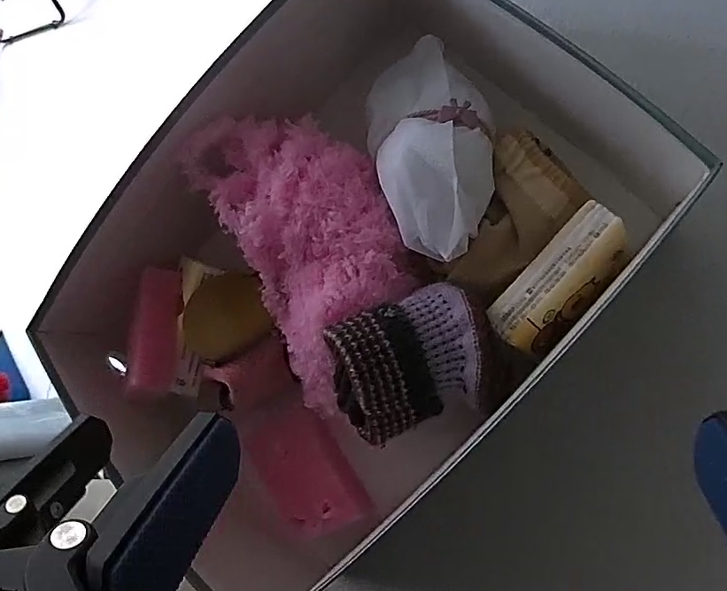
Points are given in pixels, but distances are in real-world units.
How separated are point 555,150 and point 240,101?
165 millimetres

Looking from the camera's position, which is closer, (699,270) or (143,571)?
(143,571)

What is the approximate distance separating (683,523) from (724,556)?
0.112 feet

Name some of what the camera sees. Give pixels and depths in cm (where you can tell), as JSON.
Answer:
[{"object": "white pouch", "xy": [433, 172], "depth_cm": 20.3}, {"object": "box", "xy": [666, 223]}, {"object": "yellow labelled pack", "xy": [560, 283], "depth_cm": 21.6}]

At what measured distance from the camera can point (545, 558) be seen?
253 mm

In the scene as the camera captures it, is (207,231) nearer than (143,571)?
No

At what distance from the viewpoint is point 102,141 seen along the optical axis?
1150 millimetres

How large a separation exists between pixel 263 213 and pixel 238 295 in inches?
2.09

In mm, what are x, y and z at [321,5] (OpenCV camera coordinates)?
(-25, -139, 239)

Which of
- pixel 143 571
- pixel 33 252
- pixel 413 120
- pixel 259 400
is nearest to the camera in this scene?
pixel 143 571

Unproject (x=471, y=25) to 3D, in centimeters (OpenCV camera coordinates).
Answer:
(4.7, -12.7, 23.0)

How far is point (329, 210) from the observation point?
0.236 metres

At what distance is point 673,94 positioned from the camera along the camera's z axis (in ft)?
0.823

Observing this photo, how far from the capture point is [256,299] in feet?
0.891

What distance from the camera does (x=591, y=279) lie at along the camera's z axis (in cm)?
21.7

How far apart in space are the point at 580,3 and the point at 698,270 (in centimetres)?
17.3

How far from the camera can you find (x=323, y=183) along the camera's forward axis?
0.782 feet

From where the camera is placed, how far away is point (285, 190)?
238 millimetres
